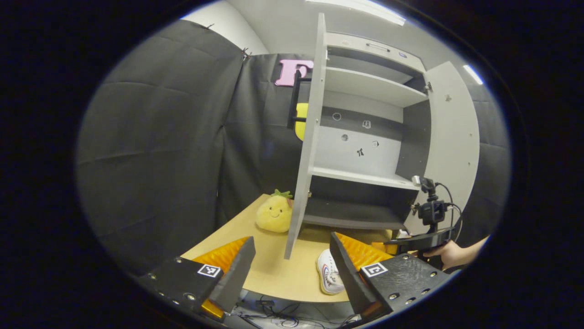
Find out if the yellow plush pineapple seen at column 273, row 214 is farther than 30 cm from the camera Yes
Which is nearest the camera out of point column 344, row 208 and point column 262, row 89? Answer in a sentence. In this photo, of point column 344, row 208 and point column 262, row 89, the one closer to the camera is point column 344, row 208.
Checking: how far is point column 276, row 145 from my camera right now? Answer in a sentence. Point column 276, row 145 sits 89.2 cm from the camera.
